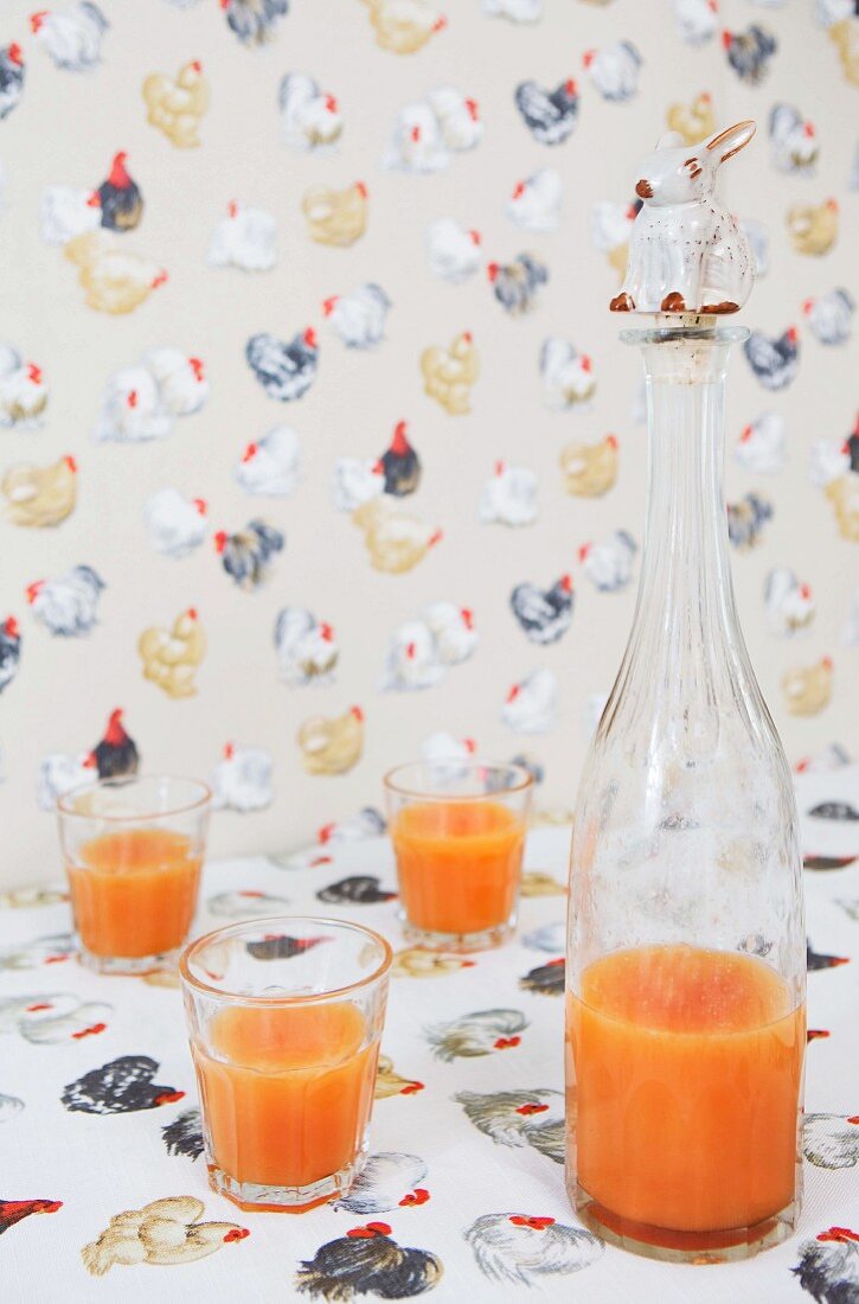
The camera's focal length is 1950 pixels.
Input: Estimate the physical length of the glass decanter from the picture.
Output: 0.294 m
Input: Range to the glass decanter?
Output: 0.613 m
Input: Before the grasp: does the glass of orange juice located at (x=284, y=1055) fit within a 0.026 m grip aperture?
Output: no
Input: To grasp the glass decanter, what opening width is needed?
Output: 0.069 m
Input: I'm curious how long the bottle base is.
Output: 0.065 m
